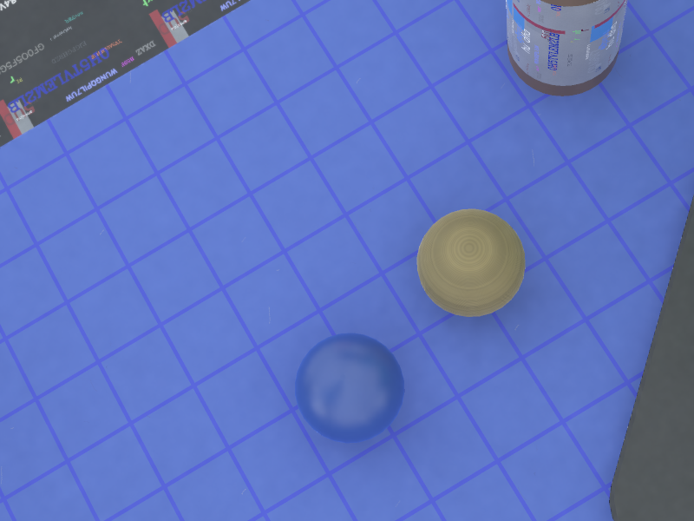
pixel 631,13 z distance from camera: 759 mm
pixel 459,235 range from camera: 678 mm
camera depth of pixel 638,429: 686 mm
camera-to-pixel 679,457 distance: 680 mm
